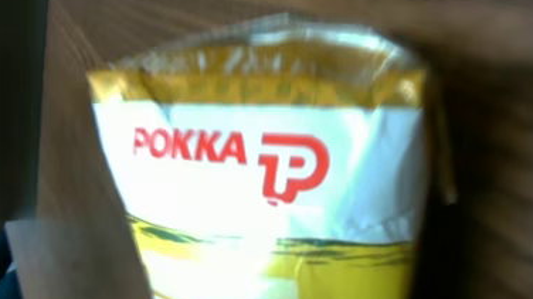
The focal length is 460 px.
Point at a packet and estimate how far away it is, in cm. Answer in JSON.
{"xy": [260, 121], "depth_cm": 5.6}
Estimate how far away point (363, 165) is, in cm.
5.5
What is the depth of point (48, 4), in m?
0.340
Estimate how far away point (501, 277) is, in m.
0.083
